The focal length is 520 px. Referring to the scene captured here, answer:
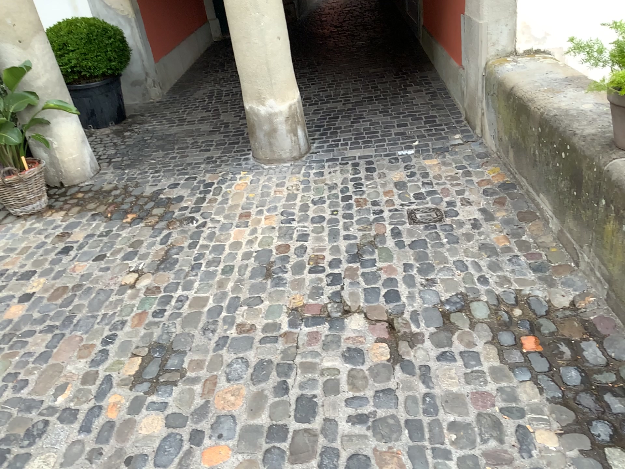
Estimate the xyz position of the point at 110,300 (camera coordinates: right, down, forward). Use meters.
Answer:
(-1.01, 0.34, 2.67)

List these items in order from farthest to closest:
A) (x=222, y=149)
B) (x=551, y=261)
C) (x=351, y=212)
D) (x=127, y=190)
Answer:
(x=222, y=149) > (x=127, y=190) > (x=351, y=212) > (x=551, y=261)

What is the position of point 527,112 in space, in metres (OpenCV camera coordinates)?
(1.17, -0.65, 2.77)

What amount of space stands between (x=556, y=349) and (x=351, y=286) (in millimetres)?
925

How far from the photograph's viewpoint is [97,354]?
7.59ft

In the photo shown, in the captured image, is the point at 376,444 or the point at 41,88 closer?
the point at 376,444

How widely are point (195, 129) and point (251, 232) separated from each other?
2058 millimetres

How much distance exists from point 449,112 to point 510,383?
283cm

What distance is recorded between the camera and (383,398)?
191 centimetres

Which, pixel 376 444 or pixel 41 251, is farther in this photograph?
pixel 41 251

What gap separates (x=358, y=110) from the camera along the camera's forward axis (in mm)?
4539

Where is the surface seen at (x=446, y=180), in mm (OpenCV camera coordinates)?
(878, -339, 3277)

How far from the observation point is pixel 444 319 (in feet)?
7.31

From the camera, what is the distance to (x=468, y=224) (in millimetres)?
2828

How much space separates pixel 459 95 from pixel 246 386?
317 cm

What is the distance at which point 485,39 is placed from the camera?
3.40 metres

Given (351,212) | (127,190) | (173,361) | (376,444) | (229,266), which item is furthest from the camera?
(127,190)

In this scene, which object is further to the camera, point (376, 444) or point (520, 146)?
point (520, 146)

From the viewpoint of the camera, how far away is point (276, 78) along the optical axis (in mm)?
3590

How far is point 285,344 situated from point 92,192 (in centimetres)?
238

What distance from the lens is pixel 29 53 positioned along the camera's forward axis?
3605 mm

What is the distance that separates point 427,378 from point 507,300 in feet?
1.95

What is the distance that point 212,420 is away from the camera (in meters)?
1.92
